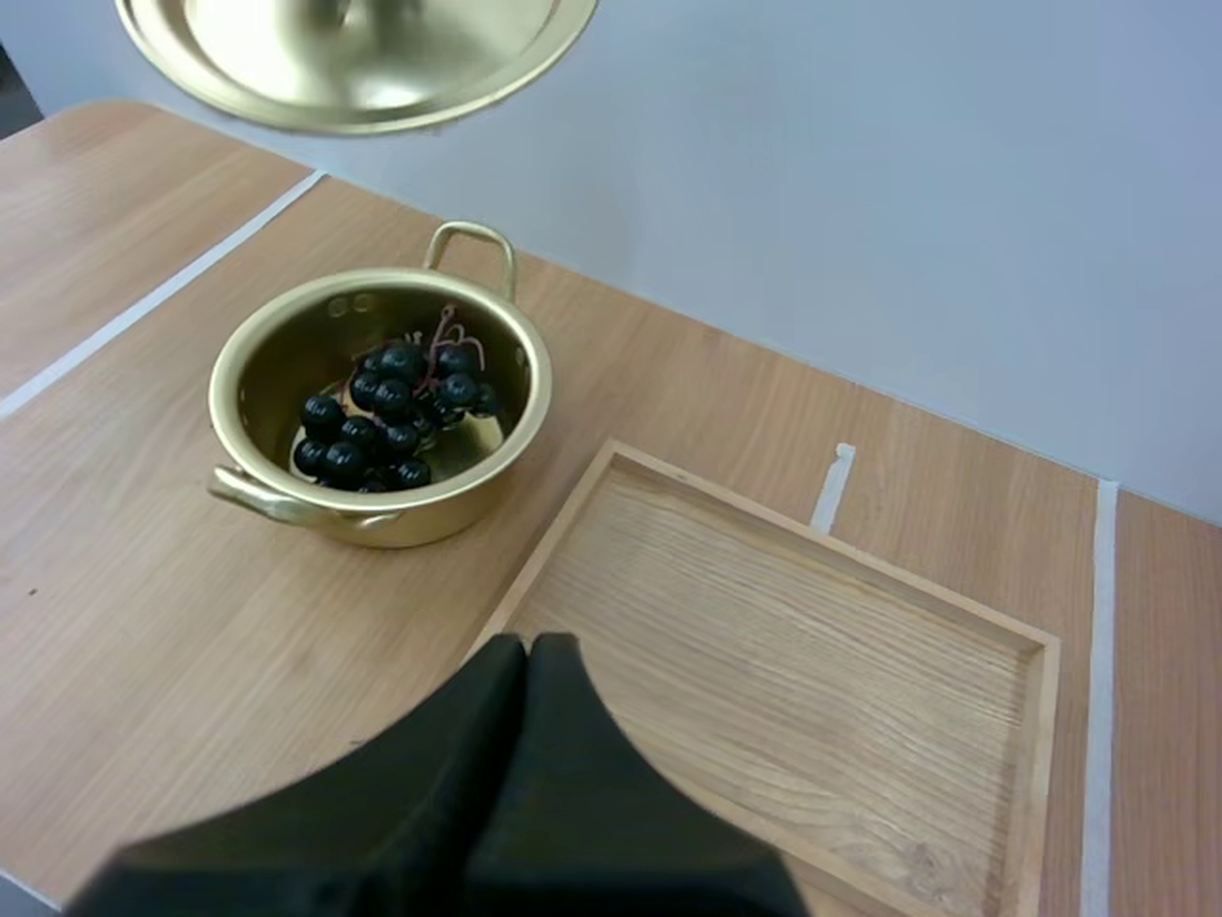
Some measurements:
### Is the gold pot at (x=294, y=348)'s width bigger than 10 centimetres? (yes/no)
yes

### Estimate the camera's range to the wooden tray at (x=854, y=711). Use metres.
approx. 0.356 metres

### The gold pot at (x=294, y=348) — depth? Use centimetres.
approx. 40.0 centimetres

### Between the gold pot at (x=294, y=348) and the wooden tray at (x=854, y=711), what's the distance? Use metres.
approx. 0.345 metres

